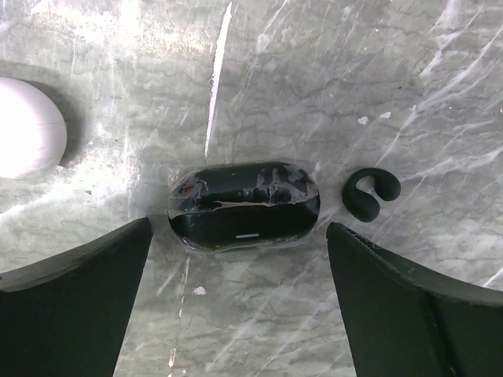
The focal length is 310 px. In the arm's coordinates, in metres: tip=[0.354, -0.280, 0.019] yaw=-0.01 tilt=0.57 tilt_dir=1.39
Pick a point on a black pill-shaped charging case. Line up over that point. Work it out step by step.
Black pill-shaped charging case: at (228, 207)
Where the gripper would land: (238, 227)
Offset right in the image ≈ -0.005 m
Offset up in the image ≈ 0.018 m
Image right, in the arm's axes = (cos(yaw), sin(yaw)) = (cos(-0.01), sin(-0.01)) = (1.000, -0.010)
Image up, in the arm's axes = (-sin(yaw), cos(yaw)) = (0.010, 1.000)
Move = offset right · image right + offset up · image up = -0.005 · (1.000, -0.010) + 0.018 · (0.010, 1.000) = (-0.005, 0.018) m
New position = tip + move = (0.354, -0.280) + (-0.005, 0.018) = (0.349, -0.262) m
Distance to move = √((-0.005)² + 0.018²) = 0.019 m
Lined up to begin with (within 0.02 m)? 0.019 < 0.02, so yes
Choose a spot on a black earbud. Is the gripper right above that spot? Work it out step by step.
Black earbud: at (360, 203)
Where the gripper would land: (238, 227)
Offset right in the image ≈ 0.058 m
Offset up in the image ≈ 0.013 m
Image right, in the arm's axes = (cos(yaw), sin(yaw)) = (cos(-0.01), sin(-0.01)) = (1.000, -0.010)
Image up, in the arm's axes = (-sin(yaw), cos(yaw)) = (0.010, 1.000)
Move = offset right · image right + offset up · image up = 0.058 · (1.000, -0.010) + 0.013 · (0.010, 1.000) = (0.058, 0.012) m
New position = tip + move = (0.354, -0.280) + (0.058, 0.012) = (0.412, -0.268) m
Distance to move = √(0.058² + 0.012²) = 0.059 m
Lined up (within 0.02 m)? 0.059 ≥ 0.02, so no
